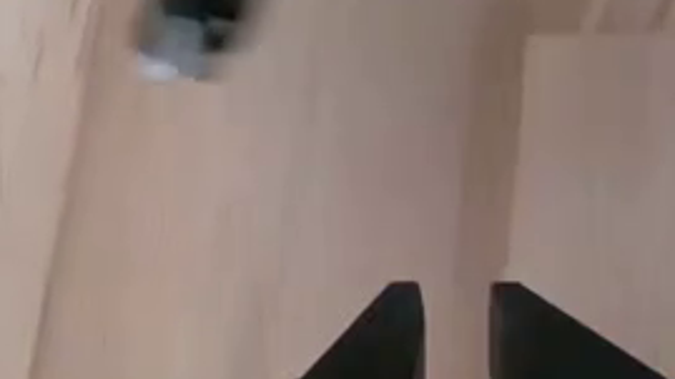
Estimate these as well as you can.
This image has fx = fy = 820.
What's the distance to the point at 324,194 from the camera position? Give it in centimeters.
Looks like 22.6 centimeters.
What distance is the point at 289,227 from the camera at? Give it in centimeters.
22.8 centimeters, roughly.
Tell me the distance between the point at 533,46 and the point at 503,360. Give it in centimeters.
Just about 13.9 centimeters.
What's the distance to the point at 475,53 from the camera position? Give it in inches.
Somewhere near 8.6 inches.
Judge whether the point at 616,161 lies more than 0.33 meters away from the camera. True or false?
False
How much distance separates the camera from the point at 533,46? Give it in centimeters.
It's about 21.4 centimeters away.
